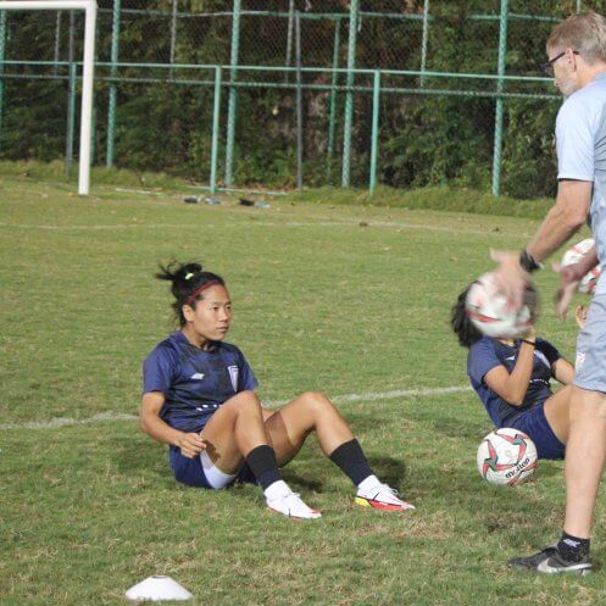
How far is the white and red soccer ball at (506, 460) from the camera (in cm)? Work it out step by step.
Edges: (476, 456), (538, 456)
Real size ≈ 27.3 cm
Apparent size = 538 - 476 = 62 px
Focal length ≈ 2590 px
Depth = focal length · real size / apparent size = 2590 · 27.3 / 62 = 1140.4 cm
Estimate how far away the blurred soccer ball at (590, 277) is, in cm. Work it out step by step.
Edges: (587, 238), (587, 294)
Real size ≈ 26.9 cm
Apparent size = 294 - 238 = 56 px
Depth = focal length · real size / apparent size = 2590 · 26.9 / 56 = 1244.1 cm
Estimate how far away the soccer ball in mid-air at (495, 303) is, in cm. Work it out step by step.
Edges: (464, 304), (538, 304)
Real size ≈ 27.1 cm
Apparent size = 538 - 464 = 74 px
Depth = focal length · real size / apparent size = 2590 · 27.1 / 74 = 948.5 cm
